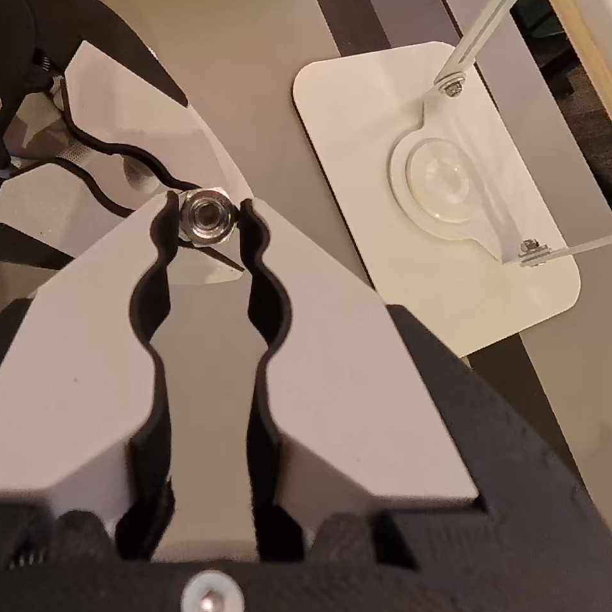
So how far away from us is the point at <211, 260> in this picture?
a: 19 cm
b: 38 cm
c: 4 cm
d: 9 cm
a
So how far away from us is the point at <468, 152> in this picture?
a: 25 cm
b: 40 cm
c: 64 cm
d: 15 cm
b
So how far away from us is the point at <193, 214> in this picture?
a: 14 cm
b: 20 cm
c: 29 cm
a
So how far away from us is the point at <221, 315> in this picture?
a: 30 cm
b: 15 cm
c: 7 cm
a
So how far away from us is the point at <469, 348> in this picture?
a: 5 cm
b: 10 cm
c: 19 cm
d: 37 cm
d
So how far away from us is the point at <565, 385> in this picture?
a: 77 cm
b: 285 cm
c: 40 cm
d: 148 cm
c
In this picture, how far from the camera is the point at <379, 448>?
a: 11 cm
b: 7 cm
b
